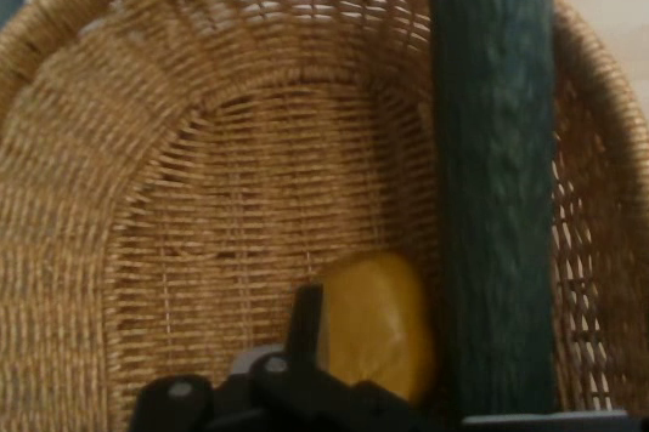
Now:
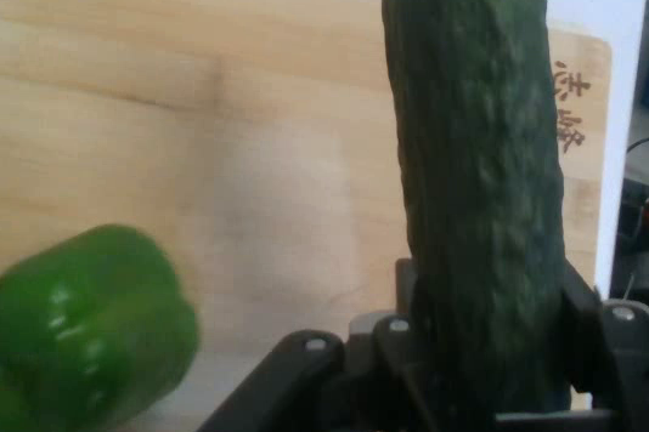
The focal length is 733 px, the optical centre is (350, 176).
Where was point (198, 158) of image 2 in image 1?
out of view
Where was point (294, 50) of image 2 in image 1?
out of view
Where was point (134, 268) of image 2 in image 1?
out of view
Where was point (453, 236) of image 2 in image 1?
moved
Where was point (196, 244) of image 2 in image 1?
out of view
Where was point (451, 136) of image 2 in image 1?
moved
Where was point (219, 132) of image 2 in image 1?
out of view
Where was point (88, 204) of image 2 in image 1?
out of view
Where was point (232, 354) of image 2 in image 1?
out of view
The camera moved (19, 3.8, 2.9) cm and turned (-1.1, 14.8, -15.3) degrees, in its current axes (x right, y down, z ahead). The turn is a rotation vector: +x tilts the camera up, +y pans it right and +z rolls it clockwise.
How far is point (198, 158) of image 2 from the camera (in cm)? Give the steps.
In image 1: out of view, so can't triangulate
Depth ≈ 31.1 cm
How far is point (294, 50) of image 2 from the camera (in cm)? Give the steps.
In image 1: out of view, so can't triangulate
Depth ≈ 32.8 cm
